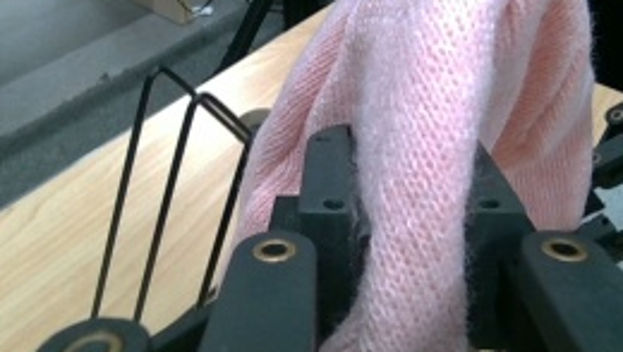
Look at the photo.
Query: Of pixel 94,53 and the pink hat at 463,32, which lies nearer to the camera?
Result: Going with the pink hat at 463,32.
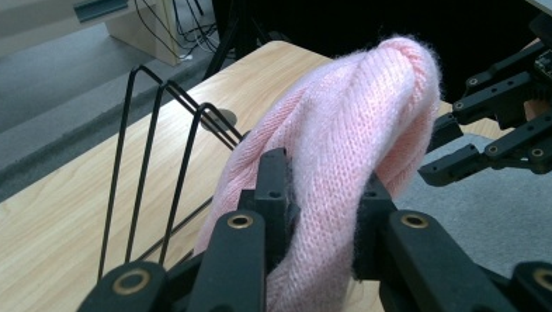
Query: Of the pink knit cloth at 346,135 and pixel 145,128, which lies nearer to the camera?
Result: Going with the pink knit cloth at 346,135.
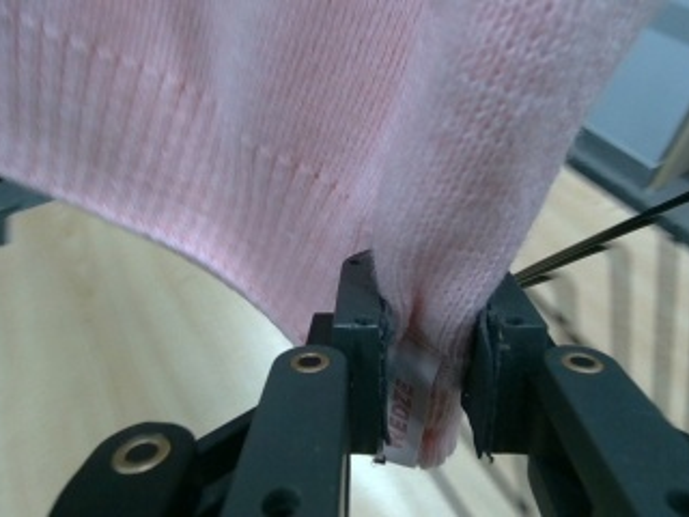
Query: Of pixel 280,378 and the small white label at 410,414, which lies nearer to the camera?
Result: Going with pixel 280,378.
